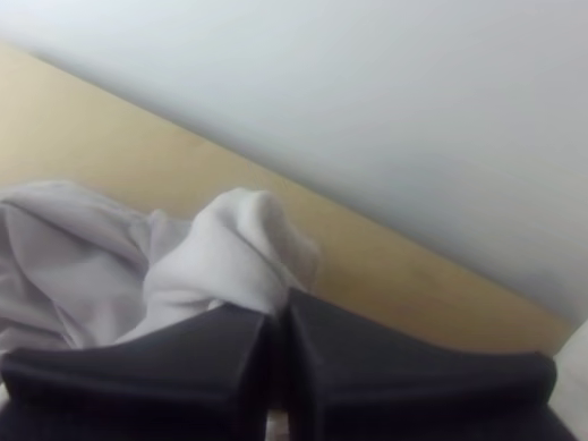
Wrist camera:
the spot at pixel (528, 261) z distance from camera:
18.5 inches.
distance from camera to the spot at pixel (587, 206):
15.5 inches.
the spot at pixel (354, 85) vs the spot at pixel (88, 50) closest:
The spot at pixel (354, 85).
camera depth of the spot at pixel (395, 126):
17.7 inches.
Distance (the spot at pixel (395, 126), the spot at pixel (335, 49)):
4.6 inches.
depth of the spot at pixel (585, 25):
11.2 inches.
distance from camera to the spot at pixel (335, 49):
16.8 inches.
